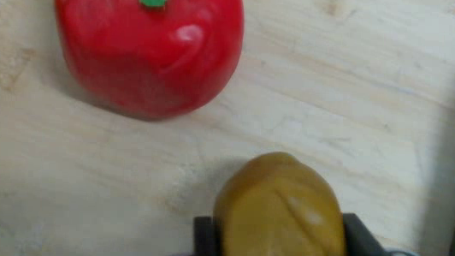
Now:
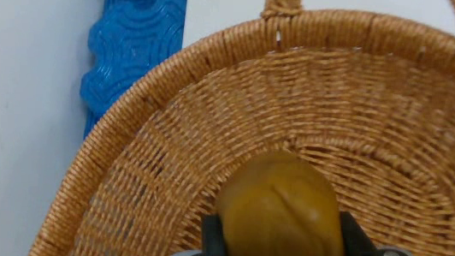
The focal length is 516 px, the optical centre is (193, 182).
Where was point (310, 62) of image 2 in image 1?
out of view
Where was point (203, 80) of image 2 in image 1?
out of view
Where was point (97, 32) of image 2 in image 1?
out of view
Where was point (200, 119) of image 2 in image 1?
out of view
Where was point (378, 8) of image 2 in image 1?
out of view
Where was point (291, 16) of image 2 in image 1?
out of view
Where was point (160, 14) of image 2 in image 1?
out of view
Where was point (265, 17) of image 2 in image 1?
out of view
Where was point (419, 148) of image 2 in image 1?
out of view
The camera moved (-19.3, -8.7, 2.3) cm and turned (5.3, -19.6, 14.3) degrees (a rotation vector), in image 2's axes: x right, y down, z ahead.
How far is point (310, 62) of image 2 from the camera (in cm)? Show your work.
In image 1: out of view, so can't triangulate
Depth ≈ 28.4 cm
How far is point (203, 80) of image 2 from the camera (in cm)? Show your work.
In image 1: out of view, so can't triangulate
Depth ≈ 29.2 cm
